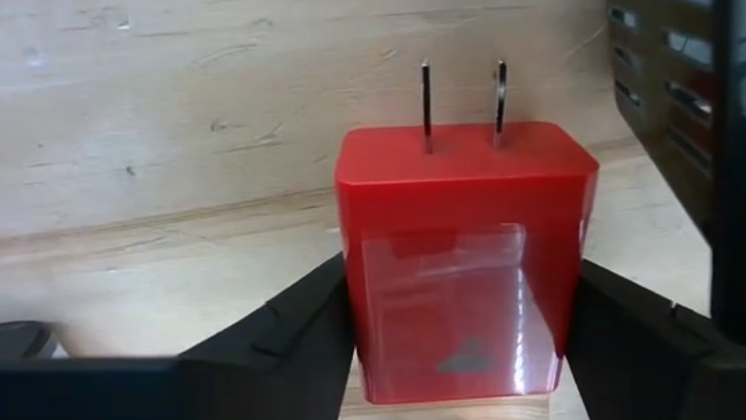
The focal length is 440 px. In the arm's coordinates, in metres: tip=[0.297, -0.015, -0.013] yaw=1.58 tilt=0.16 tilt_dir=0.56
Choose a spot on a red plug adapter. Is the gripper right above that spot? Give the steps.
Red plug adapter: pixel (462, 259)
Where the gripper would land: (458, 265)
Gap right in the image ~ -0.004 m
Gap up in the image ~ 0.020 m
Image right, in the arm's axes = (cos(yaw), sin(yaw)) = (cos(1.58), sin(1.58)) = (-0.009, 1.000)
Image up, in the arm's axes = (-sin(yaw), cos(yaw)) = (-1.000, -0.009)
Move = gap right * image right + gap up * image up = -0.004 * (-0.009, 1.000) + 0.020 * (-1.000, -0.009) = (-0.020, -0.004) m
Target = tip + move = (0.297, -0.015) + (-0.020, -0.004) = (0.277, -0.019) m
Distance to move = sqrt((-0.020)**2 + (-0.004)**2) = 0.02040 m
Lined up (within 0.02 m)? 0.02040 >= 0.02, so no
